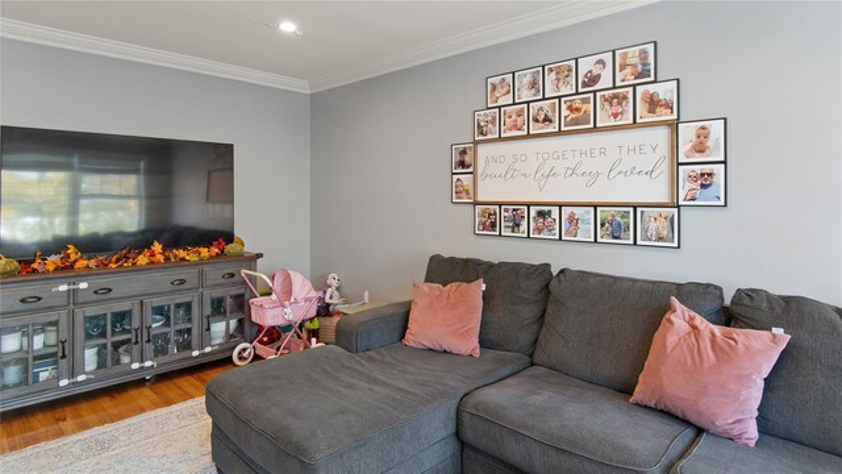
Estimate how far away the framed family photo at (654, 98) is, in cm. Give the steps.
Endpoints: (635, 100), (679, 100)
Physical size ≈ 23.1 cm
Size in pixels = 679 − 635 = 44 px
Focal length ≈ 480 px
Depth = focal length × physical size ÷ size in pixels = 480 × 23.1 ÷ 44 = 252.0 cm
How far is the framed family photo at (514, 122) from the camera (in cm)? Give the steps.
Endpoints: (514, 105), (514, 136)
Physical size ≈ 20.3 cm
Size in pixels = 136 − 105 = 31 px
Depth = focal length × physical size ÷ size in pixels = 480 × 20.3 ÷ 31 = 314.3 cm
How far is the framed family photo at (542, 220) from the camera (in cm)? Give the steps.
Endpoints: (544, 206), (544, 239)
Physical size ≈ 20.6 cm
Size in pixels = 239 − 206 = 33 px
Depth = focal length × physical size ÷ size in pixels = 480 × 20.6 ÷ 33 = 299.6 cm
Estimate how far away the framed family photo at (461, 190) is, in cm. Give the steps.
Endpoints: (462, 173), (462, 203)
Physical size ≈ 21.2 cm
Size in pixels = 203 − 173 = 30 px
Depth = focal length × physical size ÷ size in pixels = 480 × 21.2 ÷ 30 = 339.2 cm
